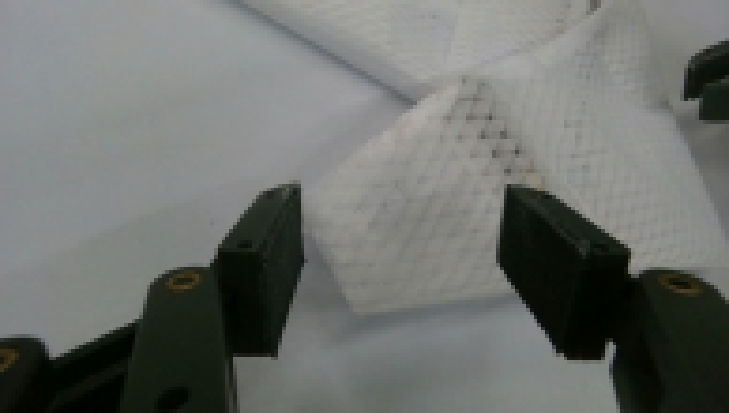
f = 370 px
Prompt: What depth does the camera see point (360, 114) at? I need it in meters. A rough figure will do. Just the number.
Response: 0.17

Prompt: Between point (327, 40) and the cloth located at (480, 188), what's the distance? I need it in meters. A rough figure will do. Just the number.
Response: 0.11

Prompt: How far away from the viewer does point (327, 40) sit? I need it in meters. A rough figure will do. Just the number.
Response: 0.18

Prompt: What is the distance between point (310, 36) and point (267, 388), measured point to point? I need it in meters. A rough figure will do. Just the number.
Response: 0.16

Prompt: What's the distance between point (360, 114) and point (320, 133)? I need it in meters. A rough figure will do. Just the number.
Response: 0.02

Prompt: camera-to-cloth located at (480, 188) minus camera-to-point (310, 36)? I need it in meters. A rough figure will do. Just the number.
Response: -0.03

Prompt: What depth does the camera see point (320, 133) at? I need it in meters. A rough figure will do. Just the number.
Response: 0.16

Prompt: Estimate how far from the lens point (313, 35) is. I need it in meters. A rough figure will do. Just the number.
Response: 0.18

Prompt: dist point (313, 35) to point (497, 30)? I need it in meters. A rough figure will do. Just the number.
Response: 0.11

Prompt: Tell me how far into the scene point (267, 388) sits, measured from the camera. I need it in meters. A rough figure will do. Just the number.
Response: 0.12

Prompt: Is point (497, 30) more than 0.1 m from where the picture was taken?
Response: yes

